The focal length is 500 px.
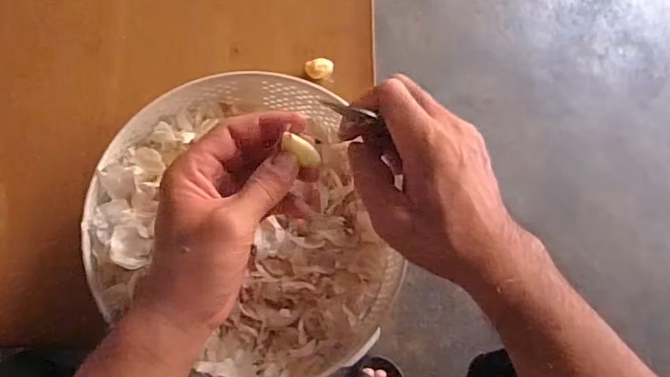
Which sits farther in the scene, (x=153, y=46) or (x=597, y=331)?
(x=153, y=46)

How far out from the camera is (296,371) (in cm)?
35.4

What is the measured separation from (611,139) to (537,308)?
0.85 metres

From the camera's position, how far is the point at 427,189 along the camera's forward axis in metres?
0.29

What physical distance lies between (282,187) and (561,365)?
7.69 inches

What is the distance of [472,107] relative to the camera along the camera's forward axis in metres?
0.99

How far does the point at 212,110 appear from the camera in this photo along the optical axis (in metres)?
0.41

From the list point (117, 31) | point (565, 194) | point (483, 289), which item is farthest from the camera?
point (565, 194)

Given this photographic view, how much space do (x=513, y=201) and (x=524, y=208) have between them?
0.02 m

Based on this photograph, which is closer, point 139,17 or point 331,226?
point 331,226

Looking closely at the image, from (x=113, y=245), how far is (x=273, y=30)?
25.0 cm

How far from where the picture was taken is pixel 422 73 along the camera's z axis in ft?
3.38

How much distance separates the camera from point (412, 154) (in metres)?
0.29

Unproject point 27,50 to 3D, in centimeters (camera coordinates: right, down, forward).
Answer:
(-28.3, -12.7, 44.6)

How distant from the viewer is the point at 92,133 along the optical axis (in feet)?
1.42

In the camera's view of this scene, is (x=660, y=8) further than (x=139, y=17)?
Yes

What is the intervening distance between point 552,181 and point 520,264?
0.75 metres

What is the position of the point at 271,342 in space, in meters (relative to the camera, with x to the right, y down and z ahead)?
(-0.048, 0.117, 0.373)

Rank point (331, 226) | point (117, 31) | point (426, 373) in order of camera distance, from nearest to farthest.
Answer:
1. point (331, 226)
2. point (117, 31)
3. point (426, 373)

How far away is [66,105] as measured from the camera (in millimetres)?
436

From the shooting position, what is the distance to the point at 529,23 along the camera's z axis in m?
1.05

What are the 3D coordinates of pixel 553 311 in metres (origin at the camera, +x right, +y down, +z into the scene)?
(0.124, 0.071, 0.298)

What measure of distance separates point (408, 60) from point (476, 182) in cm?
78.7
